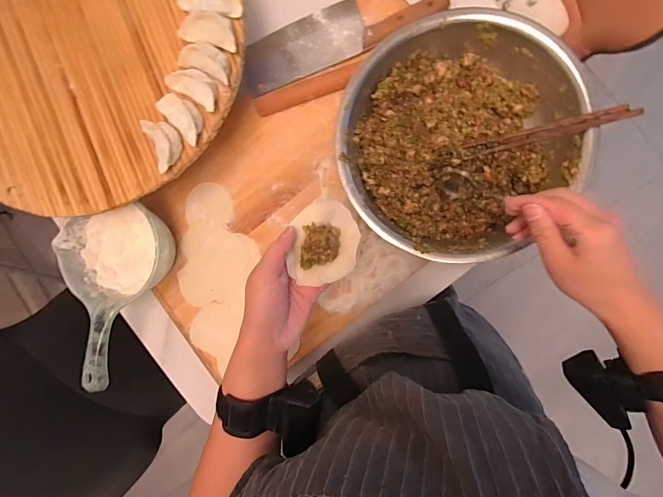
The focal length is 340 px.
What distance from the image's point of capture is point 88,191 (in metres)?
0.438

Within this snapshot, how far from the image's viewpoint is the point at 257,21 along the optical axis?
1.770 ft

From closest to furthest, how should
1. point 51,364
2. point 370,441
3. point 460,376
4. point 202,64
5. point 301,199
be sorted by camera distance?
point 370,441, point 460,376, point 202,64, point 301,199, point 51,364

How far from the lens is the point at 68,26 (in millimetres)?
435

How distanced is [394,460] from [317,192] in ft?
1.221

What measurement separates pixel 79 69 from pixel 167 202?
0.652 ft

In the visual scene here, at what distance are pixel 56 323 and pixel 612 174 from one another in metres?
1.655

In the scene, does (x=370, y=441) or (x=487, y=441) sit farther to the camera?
(x=370, y=441)

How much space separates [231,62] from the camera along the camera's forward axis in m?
0.405

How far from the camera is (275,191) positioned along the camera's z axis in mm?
529

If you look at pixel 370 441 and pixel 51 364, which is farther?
pixel 51 364

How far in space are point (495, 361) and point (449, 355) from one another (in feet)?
0.235

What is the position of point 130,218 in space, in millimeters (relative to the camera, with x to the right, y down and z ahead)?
(-310, -47, 533)

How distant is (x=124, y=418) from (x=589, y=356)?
0.719 metres

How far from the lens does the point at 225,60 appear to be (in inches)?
15.66

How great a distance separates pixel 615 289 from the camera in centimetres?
29.4

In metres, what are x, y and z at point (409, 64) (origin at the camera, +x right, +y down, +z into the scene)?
(0.103, -0.242, 0.453)

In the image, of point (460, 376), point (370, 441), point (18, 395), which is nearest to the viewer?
point (370, 441)

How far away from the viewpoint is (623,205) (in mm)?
1158

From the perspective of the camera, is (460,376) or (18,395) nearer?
(460,376)

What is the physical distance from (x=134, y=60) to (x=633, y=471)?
0.705 meters

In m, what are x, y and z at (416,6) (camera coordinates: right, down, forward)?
(0.114, -0.327, 0.466)

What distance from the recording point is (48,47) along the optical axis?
1.443 ft
